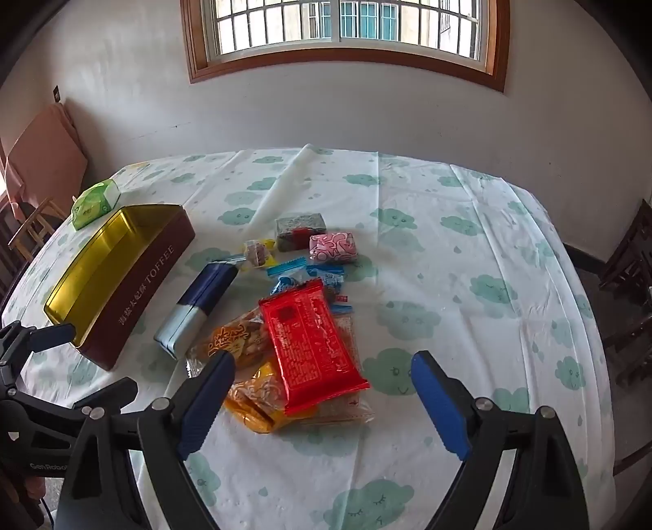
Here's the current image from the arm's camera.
1. Which of the point at column 438, row 424 and the point at column 349, row 441 is the camera farther from?
1. the point at column 349, row 441
2. the point at column 438, row 424
1.
2. In terms of depth, which comes first from the camera: the point at column 379, row 403 or the point at column 132, row 209?
1. the point at column 132, row 209
2. the point at column 379, row 403
2.
3. dist the point at column 266, row 361 to the point at column 379, row 403?
1. 4 inches
2. 8 inches
3. 6 inches
1.
4. From this vantage point, how far off is the point at column 309, row 427?
1. 11 inches
2. 7 inches
2.
5. Please estimate how far the point at column 438, row 424 lies from the point at column 349, row 441.
1. 5 inches
2. 3 inches
1.
6. How far away does the point at column 266, row 361 sit from the point where this was shot?
1. 8 inches
2. 4 inches
1.
